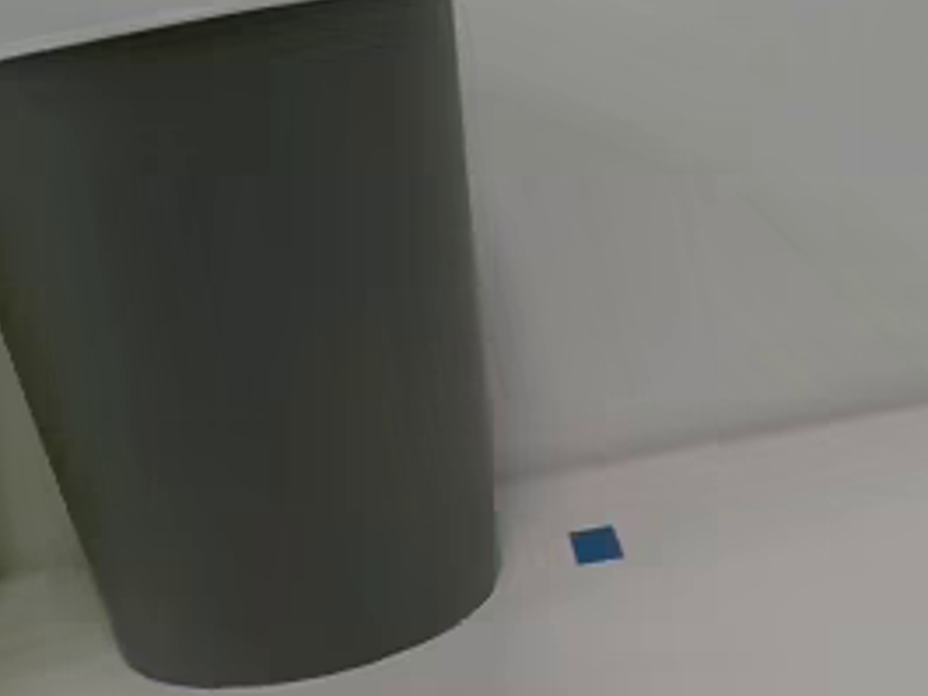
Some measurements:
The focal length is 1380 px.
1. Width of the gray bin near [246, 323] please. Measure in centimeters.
Just about 16.5 centimeters.
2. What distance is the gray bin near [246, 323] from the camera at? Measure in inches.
It's 17.7 inches away.
